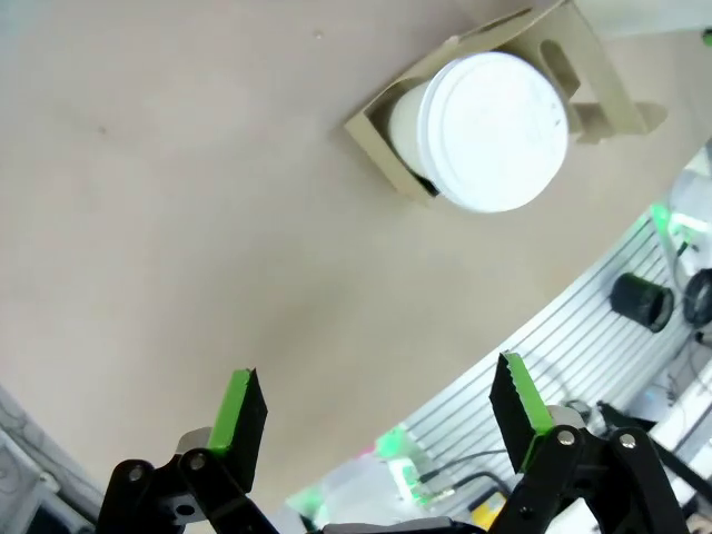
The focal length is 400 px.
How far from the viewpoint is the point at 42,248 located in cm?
31.7

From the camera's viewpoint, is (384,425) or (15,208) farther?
(384,425)

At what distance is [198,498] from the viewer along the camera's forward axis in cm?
7.9

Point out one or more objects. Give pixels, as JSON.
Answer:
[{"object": "carrier", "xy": [384, 125]}]

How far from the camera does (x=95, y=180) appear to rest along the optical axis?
315 mm

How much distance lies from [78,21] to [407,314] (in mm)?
450

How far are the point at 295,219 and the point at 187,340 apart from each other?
6.27 inches

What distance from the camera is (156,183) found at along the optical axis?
0.328 metres

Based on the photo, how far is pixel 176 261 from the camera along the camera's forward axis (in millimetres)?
349

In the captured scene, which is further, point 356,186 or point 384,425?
point 384,425

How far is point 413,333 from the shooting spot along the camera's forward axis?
41.1 centimetres

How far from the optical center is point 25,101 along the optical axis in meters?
0.276

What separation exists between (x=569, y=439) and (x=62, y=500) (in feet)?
7.154

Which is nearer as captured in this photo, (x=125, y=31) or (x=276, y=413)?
(x=125, y=31)

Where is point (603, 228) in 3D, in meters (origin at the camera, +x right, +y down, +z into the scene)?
(0.302, -0.054, 0.427)

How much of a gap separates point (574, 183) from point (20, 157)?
592mm

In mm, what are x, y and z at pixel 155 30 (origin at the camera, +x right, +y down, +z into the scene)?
(-183, -221, 290)

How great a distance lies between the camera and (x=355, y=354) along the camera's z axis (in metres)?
0.404
